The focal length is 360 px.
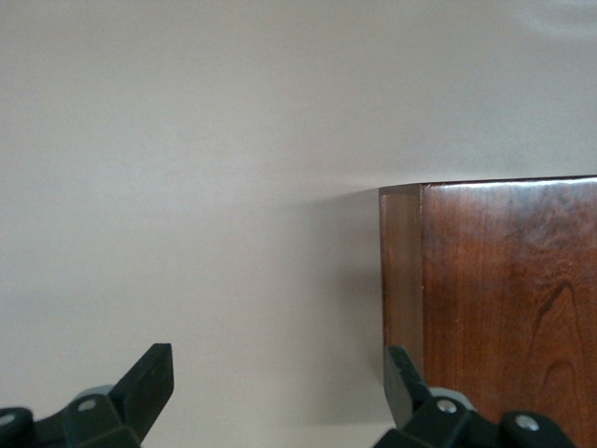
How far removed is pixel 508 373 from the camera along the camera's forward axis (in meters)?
0.402

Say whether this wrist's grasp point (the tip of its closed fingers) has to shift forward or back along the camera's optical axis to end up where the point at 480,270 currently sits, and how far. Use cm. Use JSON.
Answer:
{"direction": "forward", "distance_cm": 22.9}

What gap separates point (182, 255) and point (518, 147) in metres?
0.588

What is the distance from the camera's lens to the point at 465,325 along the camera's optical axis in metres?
0.398

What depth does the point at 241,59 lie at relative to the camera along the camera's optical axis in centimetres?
58.3

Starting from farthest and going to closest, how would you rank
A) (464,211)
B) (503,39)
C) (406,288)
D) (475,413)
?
(503,39)
(406,288)
(464,211)
(475,413)

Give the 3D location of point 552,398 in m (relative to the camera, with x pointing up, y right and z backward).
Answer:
(-0.192, 0.284, -0.405)

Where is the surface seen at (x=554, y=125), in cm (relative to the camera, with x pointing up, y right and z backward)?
(16.9, 41.6, -58.9)

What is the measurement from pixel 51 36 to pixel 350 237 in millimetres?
586

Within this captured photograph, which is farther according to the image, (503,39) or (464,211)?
(503,39)

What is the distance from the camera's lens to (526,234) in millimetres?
390

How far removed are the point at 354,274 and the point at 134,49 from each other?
1.700 feet

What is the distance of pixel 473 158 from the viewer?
594 millimetres

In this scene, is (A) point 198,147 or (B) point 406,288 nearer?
(B) point 406,288

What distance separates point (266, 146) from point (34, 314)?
1.629 ft

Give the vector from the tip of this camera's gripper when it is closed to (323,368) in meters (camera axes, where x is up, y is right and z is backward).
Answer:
(-0.181, 0.048, -0.463)

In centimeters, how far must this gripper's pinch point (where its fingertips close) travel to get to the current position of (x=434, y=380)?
30.8

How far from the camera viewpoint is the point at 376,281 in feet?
2.012

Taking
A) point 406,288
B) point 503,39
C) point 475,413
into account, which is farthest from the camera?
point 503,39

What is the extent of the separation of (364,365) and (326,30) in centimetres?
56.3

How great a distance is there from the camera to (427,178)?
0.598 metres

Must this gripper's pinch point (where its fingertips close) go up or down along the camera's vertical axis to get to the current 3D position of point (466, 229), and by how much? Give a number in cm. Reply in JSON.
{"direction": "up", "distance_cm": 6.1}

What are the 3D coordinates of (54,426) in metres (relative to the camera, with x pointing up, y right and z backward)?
(-0.057, -0.071, -0.103)

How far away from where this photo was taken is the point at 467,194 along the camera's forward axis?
387 mm

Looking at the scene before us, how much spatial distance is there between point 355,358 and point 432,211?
0.344m

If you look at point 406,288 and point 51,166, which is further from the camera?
point 51,166

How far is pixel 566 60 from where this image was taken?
1.901ft
